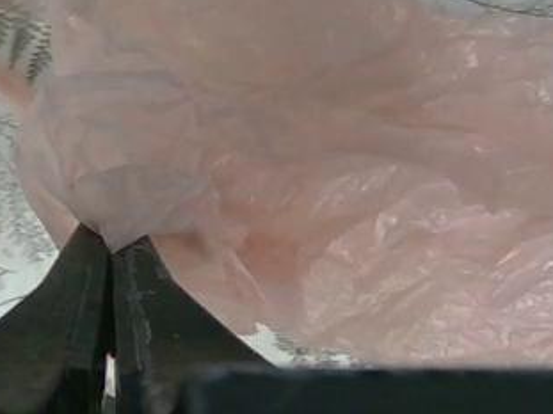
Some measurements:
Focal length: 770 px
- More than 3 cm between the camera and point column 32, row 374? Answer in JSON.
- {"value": true}
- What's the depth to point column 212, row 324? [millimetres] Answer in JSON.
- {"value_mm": 94}
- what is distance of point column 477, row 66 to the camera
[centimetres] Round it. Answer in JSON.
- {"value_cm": 32}
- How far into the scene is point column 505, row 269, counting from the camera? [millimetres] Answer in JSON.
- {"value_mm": 297}
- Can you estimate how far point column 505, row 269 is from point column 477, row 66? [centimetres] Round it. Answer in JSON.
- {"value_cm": 8}
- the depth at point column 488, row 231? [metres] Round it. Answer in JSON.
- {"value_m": 0.30}
